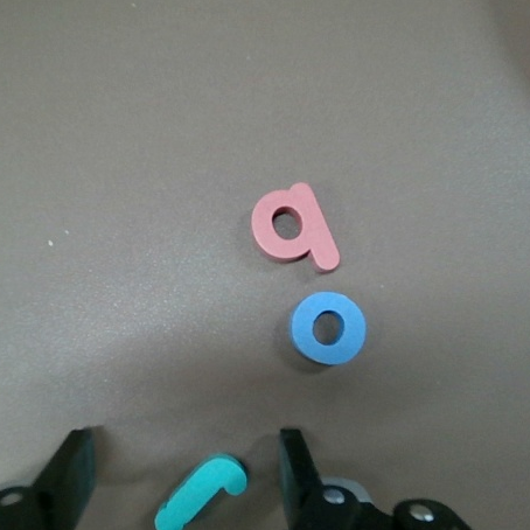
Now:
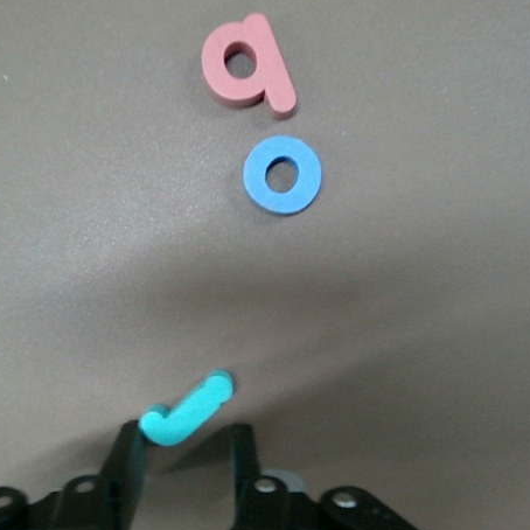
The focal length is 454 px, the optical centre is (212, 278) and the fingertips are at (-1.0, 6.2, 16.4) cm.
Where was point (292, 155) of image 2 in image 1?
[337, 310]
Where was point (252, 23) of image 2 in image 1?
[298, 191]
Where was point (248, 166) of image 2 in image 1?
[296, 318]
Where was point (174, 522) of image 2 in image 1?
out of view
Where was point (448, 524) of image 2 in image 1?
out of view
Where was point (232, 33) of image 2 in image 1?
[280, 199]
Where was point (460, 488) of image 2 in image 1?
out of view
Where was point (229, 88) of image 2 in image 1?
[277, 247]
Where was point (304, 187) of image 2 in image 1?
[349, 340]
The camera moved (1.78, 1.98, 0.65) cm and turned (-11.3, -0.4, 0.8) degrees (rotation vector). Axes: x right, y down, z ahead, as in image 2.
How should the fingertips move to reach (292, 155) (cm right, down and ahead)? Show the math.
Match in image 1: (337, 310)
Lens distortion: small
With the camera's turn undone = (337, 310) rotated by (11.3, 0.4, -0.8) degrees = (341, 218)
Shift in y = 218 - 155 = 63 px
Pixels from centre = 218 - 278 = -60 px
Depth = (focal length · move down - pixels from centre · move ahead) / shift = (454 · 1.98 - (-60) · 0.65) / 63 = (898.92 - (-39)) / 63 = 937.92 / 63 = 14.9 cm
Right of the camera = (x - centre x) · depth / focal length = (292 - 212) · 14.9 / 454 = 2.6 cm
Down from the camera = (y - centre y) · depth / focal length = (155 - 278) · 14.9 / 454 = -4.0 cm
Offset = (right, down, depth) - fingertips = (2.6, -4.0, 14.9) - (-1.0, 6.2, 16.4) = (3.6, -10.2, -1.5) cm
Is that point where the fingertips would close? no
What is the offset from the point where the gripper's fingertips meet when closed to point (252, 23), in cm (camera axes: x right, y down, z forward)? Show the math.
Match in image 1: (298, 191)
Lens distortion: small
With the camera's turn undone = (298, 191) rotated by (11.3, 0.4, -0.8) degrees = (305, 92)
Shift in y = 92 - 23 = 69 px
Pixels from centre = 92 - 278 = -186 px
Depth = (focal length · move down - pixels from centre · move ahead) / shift = (454 · 1.98 - (-186) · 0.65) / 69 = (898.92 - (-120.9)) / 69 = 1019.82 / 69 = 14.8 cm
Right of the camera = (x - centre x) · depth / focal length = (252 - 212) · 14.8 / 454 = 1.3 cm
Down from the camera = (y - centre y) · depth / focal length = (23 - 278) · 14.8 / 454 = -8.3 cm
Offset = (right, down, depth) - fingertips = (1.3, -8.3, 14.8) - (-1.0, 6.2, 16.4) = (2.3, -14.5, -1.6) cm
Is that point where the fingertips would close? no
